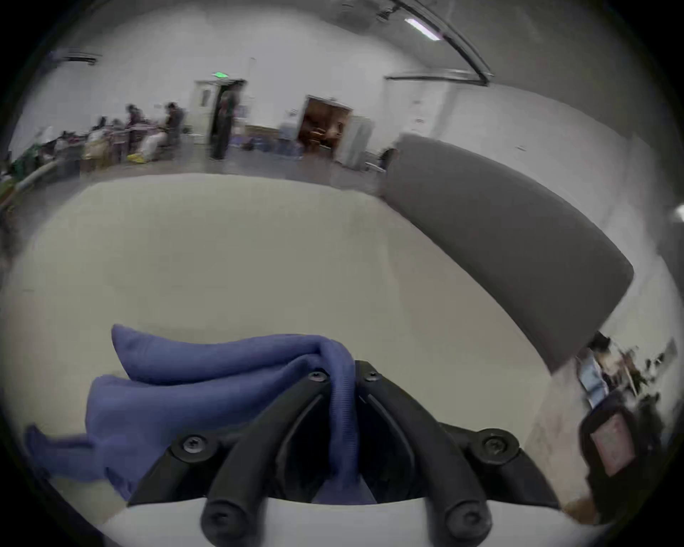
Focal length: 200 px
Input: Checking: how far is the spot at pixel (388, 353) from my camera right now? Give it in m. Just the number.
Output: 0.359
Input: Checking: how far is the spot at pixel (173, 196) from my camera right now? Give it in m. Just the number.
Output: 0.582
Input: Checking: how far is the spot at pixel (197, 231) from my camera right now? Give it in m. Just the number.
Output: 0.464
